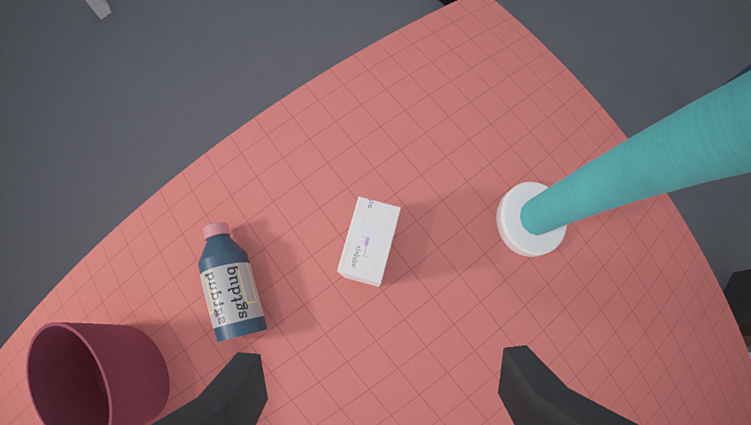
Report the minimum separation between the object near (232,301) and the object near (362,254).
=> about 3.7 inches
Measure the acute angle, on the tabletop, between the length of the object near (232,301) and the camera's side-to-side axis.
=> about 72°
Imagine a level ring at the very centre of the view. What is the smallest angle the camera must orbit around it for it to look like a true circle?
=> about 14°
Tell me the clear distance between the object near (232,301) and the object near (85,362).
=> about 3.8 inches
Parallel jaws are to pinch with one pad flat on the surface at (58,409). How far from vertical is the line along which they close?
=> about 88°
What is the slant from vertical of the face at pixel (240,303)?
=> about 55°
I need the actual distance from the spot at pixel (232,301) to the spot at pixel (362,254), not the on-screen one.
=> about 5.7 inches
